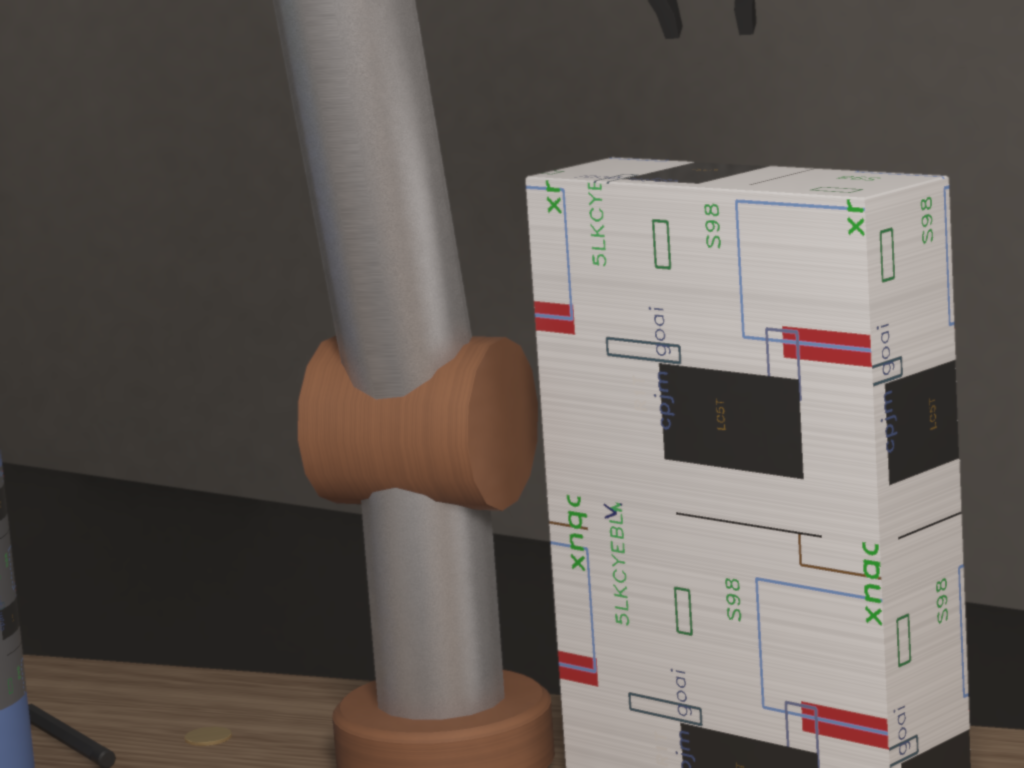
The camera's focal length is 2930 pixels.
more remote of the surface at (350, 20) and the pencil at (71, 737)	pencil at (71, 737)
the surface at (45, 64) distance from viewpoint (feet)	15.4
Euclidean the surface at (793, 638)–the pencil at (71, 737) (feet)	1.3
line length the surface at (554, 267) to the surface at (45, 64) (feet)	11.5
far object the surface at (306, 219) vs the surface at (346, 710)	surface at (306, 219)
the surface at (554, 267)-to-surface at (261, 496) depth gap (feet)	10.7
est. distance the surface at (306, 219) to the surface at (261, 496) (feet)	1.5
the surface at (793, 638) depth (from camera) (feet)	4.2
